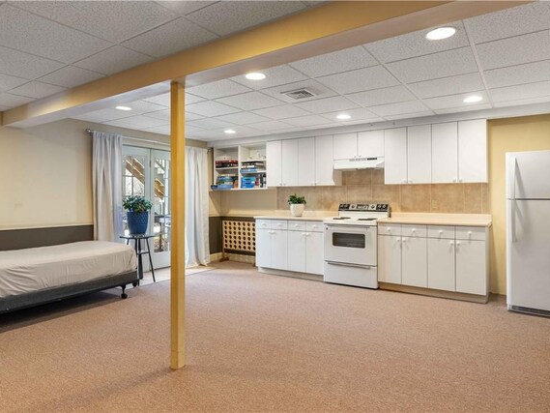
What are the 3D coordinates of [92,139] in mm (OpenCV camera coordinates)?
(-2653, -968, 5296)

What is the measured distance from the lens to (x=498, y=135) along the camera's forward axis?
15.3 feet

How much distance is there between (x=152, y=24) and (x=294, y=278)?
4.23 m

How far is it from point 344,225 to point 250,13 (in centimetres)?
346

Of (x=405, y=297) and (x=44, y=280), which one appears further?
(x=405, y=297)

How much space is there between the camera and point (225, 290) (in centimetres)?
491

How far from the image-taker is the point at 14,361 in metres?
2.84

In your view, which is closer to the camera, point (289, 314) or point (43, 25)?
point (43, 25)

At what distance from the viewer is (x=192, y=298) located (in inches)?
178

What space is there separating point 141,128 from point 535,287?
557 centimetres

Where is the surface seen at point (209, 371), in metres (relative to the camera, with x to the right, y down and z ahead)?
(-0.48, 1.20, 2.64)

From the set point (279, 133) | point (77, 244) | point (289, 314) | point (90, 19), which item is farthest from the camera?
point (279, 133)

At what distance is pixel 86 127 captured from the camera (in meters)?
5.25

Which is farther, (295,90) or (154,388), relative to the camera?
(295,90)

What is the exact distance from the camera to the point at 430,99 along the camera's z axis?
4009 mm

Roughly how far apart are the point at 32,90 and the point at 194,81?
6.60ft

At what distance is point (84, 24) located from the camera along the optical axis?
231cm

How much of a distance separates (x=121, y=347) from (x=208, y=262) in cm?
367

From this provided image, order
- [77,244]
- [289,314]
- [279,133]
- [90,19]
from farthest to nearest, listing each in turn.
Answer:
[279,133] → [77,244] → [289,314] → [90,19]

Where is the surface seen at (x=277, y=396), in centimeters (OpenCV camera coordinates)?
(2, 121, 232)

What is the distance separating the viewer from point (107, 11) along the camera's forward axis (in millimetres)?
2147

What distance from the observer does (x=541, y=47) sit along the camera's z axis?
104 inches

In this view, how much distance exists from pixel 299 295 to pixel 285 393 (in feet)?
7.70
